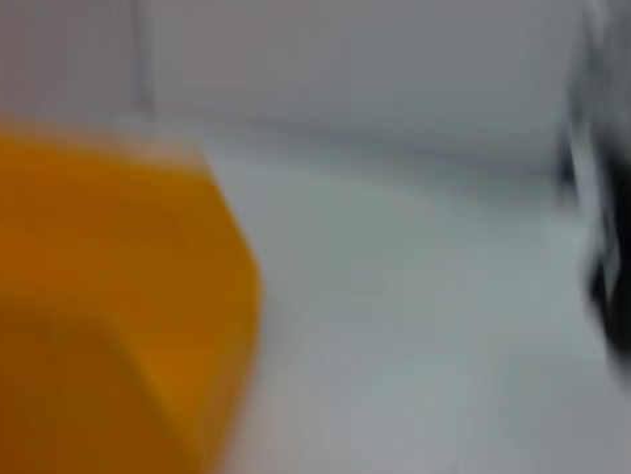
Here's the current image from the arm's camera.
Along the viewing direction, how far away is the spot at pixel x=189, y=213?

43.4 centimeters.

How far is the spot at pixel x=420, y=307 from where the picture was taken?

58.8 centimeters.

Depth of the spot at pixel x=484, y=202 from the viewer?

78.1 centimeters.

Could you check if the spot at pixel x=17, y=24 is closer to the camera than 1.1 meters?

Yes.

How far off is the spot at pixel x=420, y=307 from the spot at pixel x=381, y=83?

25.2 centimeters.

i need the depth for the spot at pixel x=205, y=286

45.2 centimeters.

